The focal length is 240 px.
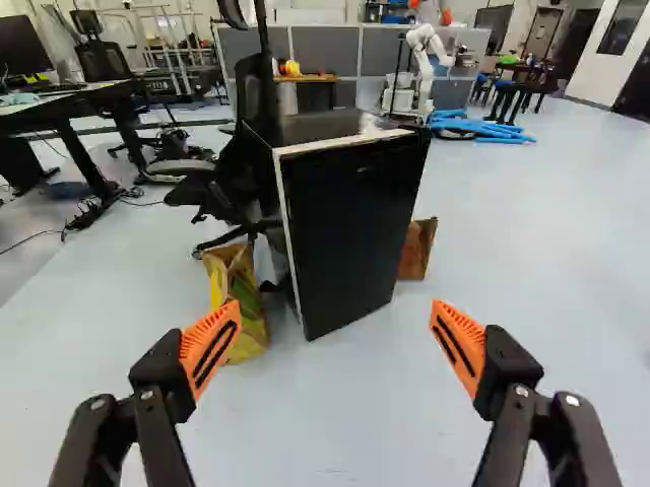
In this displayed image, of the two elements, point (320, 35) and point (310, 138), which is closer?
point (310, 138)

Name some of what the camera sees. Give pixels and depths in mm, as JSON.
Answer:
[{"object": "fridge", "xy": [350, 228], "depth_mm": 759}]

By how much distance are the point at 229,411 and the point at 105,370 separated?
0.57 m

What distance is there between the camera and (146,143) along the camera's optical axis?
2638 mm

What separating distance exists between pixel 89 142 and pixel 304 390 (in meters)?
4.54

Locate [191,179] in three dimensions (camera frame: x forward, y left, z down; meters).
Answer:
(1.102, 0.659, -0.347)

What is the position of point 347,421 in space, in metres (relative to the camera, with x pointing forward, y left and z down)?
(0.830, -0.043, 0.576)

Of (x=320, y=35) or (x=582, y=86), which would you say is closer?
(x=320, y=35)

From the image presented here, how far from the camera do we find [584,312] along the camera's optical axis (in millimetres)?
1174

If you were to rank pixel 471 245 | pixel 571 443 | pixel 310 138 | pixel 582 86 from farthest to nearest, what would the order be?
pixel 582 86
pixel 471 245
pixel 310 138
pixel 571 443

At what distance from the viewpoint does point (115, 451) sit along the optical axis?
99 millimetres

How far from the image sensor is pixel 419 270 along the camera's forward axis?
1.30 meters

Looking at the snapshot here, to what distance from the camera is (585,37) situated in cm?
519.2

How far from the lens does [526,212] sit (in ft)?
6.15

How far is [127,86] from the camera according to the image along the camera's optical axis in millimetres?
1745

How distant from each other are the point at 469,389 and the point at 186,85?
6.26 m

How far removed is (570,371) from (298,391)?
3.606 ft

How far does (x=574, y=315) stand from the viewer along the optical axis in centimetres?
116.8
